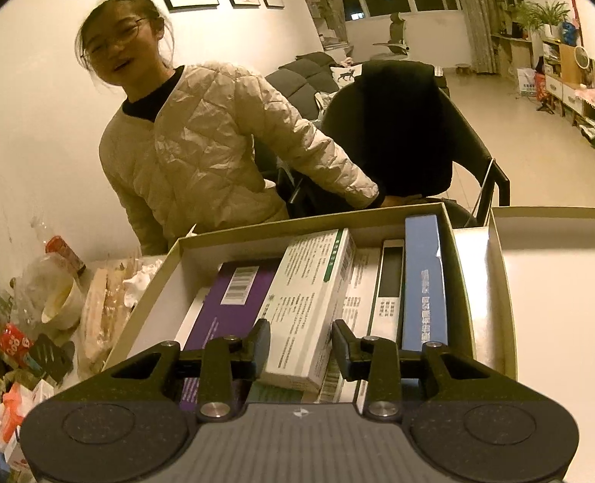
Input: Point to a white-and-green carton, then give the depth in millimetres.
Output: (312, 304), 170 mm
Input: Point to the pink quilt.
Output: Can't see any pink quilt.
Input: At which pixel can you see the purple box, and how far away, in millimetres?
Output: (229, 300), 225 mm
